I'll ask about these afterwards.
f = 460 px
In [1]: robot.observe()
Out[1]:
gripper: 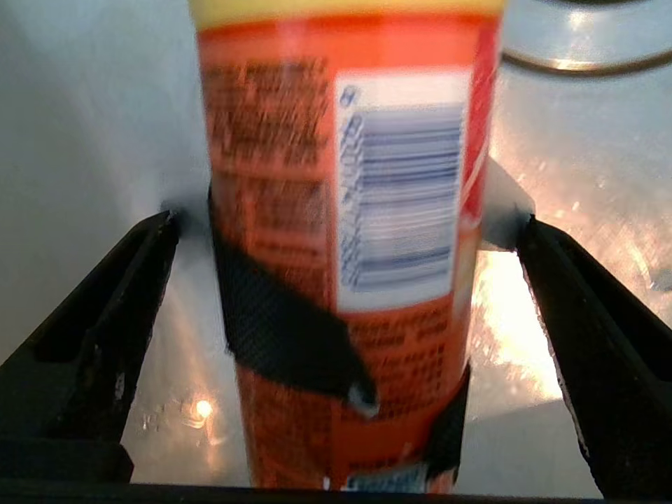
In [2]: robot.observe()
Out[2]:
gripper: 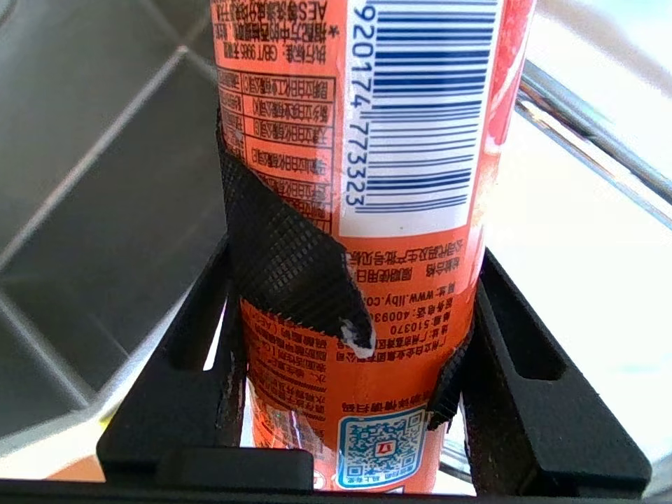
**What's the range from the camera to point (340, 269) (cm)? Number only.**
7.8

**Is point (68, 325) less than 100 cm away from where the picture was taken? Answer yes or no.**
Yes

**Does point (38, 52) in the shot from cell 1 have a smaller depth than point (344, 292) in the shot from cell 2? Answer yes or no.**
No

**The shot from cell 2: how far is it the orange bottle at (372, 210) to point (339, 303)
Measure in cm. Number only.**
1.8

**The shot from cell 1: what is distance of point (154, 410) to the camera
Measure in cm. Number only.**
14.3

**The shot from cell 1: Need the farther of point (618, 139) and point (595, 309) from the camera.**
point (618, 139)

